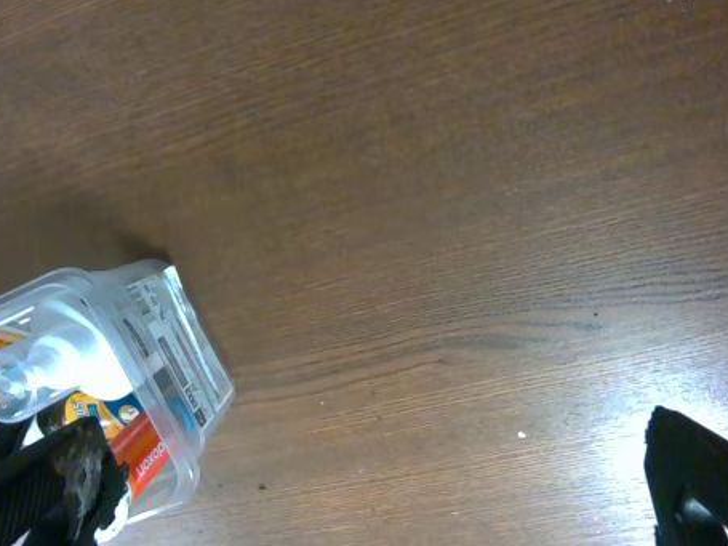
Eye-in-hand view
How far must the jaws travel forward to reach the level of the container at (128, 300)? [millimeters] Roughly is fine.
163 mm.

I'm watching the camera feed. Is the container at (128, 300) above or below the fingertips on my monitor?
Above.

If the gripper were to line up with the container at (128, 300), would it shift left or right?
Left.

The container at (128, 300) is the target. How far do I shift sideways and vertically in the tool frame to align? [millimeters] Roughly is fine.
Left by 120 mm; down by 62 mm.

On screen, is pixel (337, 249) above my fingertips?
Yes.

